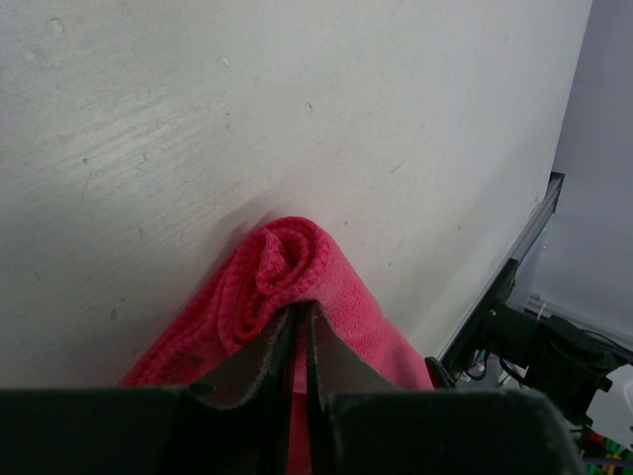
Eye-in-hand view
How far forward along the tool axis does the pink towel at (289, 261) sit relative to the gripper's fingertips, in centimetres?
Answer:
0.9 cm.
